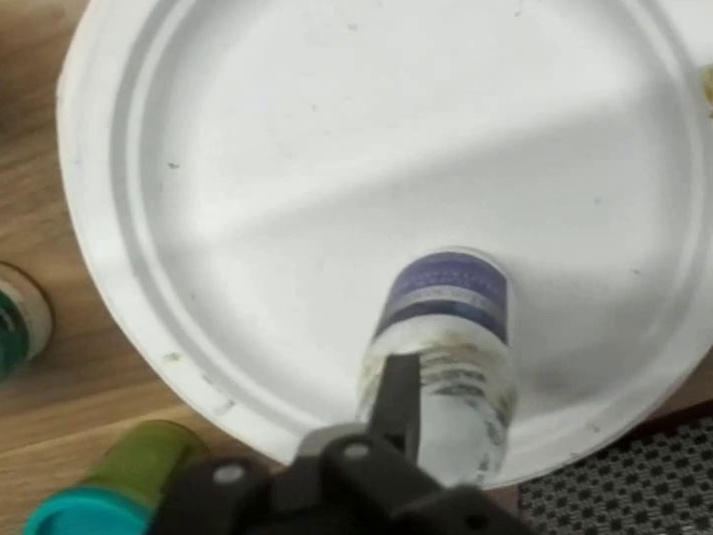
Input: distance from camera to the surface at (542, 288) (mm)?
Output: 247 mm.
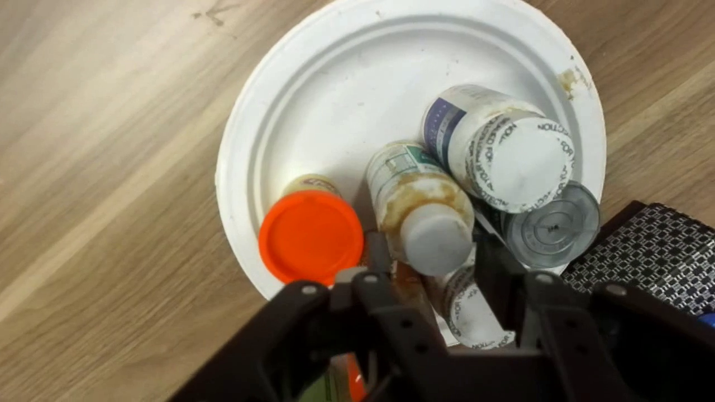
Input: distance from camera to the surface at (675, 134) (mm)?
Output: 248 mm.
